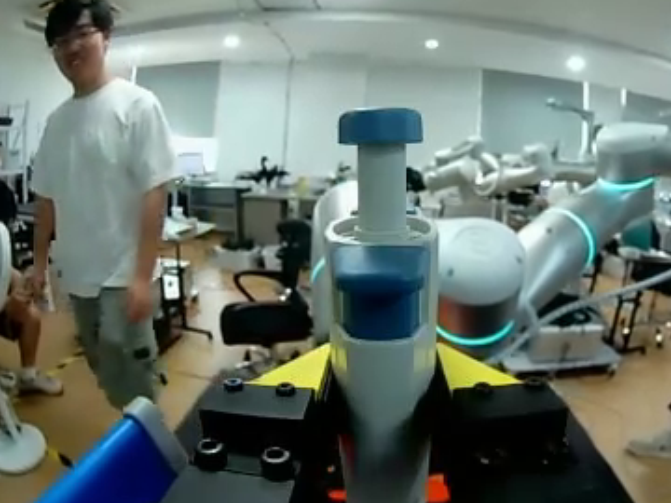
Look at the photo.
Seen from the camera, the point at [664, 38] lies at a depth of 2412 millimetres.
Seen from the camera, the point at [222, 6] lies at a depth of 3210 millimetres.
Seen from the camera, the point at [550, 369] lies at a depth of 1948 millimetres.
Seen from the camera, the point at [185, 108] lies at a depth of 5235 millimetres.
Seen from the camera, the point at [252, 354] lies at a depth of 2233 millimetres.
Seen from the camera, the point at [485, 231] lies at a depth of 358 millimetres.
